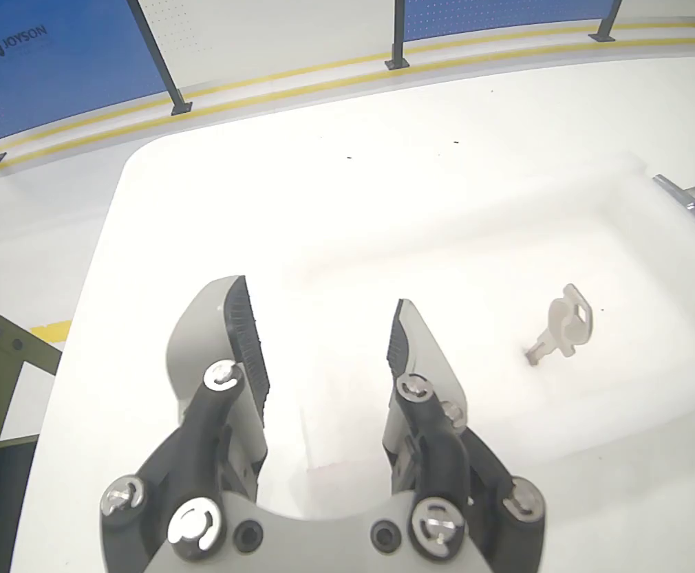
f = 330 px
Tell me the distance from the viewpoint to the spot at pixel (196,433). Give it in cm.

7.1 cm

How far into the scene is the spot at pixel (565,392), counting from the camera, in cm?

17.0 cm

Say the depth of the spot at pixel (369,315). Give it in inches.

8.1 in

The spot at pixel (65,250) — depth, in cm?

148.2 cm

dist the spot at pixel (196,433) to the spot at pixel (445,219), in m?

0.188 m

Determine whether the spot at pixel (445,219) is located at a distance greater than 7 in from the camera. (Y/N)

Y

